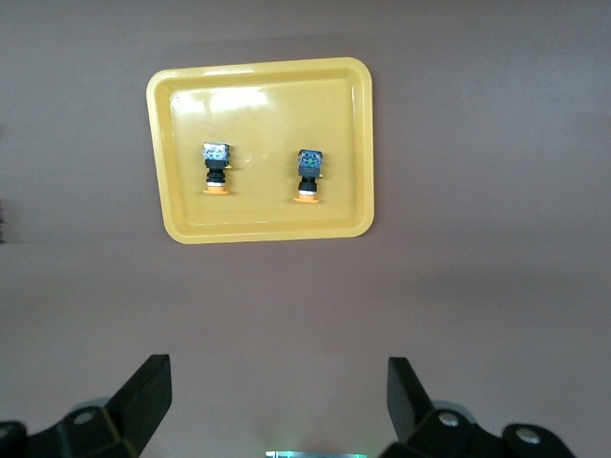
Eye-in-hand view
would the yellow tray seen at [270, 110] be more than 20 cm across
Yes.
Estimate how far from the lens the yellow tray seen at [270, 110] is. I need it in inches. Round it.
23 in or so.
